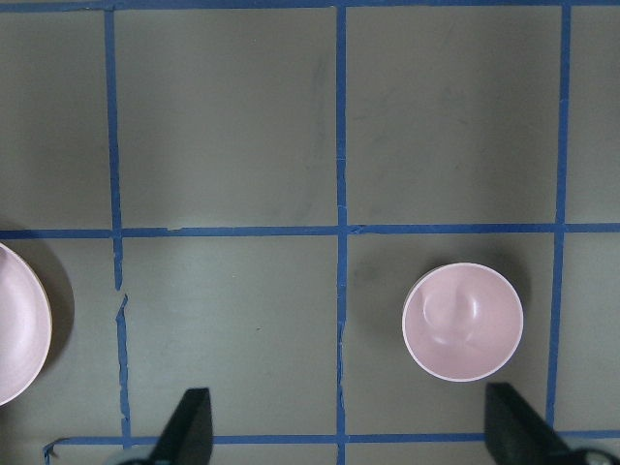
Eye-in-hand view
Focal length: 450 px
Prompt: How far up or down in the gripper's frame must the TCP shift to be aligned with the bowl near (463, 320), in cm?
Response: down: 7.0

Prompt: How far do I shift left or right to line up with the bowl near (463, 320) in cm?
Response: right: 15.0

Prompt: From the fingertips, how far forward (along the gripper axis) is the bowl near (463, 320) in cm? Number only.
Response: 32.5

